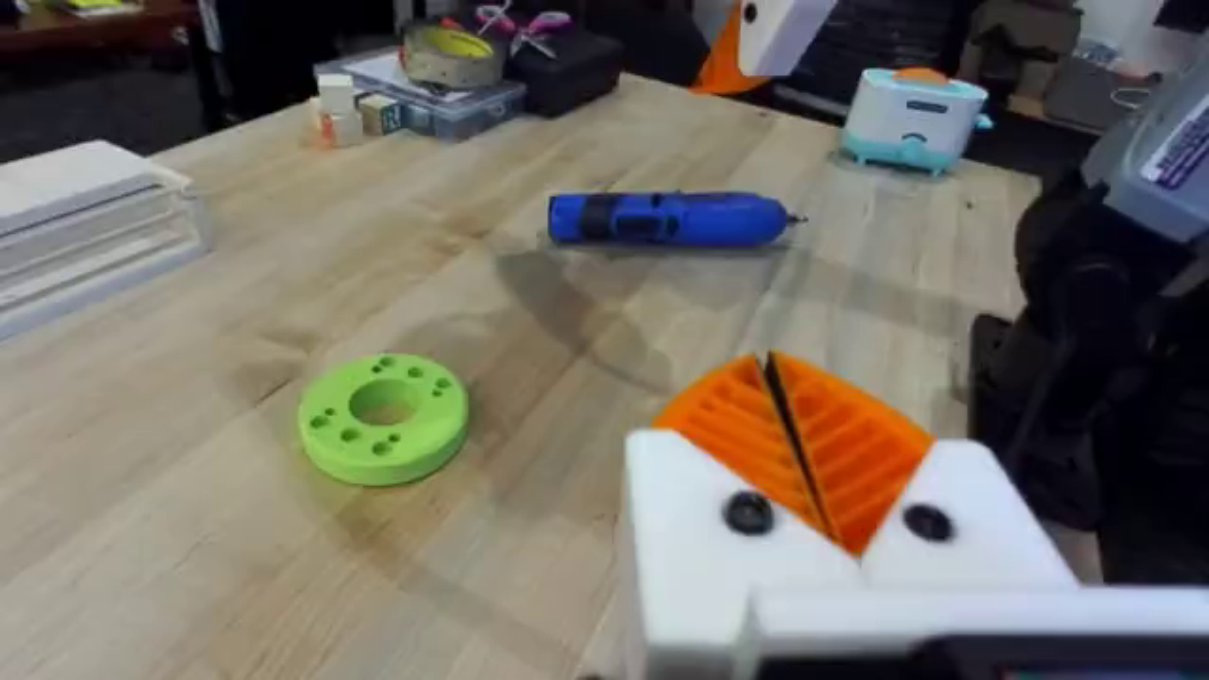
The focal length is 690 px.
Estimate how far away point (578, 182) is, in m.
0.66
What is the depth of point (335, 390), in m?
0.38
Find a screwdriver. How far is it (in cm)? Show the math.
Position in the image: (665, 220)
Endpoints: (548, 220), (801, 220)
Span in pixels = 801 - 548 = 253 px
Physical span: about 22.0 cm
Depth = focal length * physical span / span in pixels = 690 * 22.0 / 253 = 60.0 cm
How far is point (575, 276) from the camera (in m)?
0.53
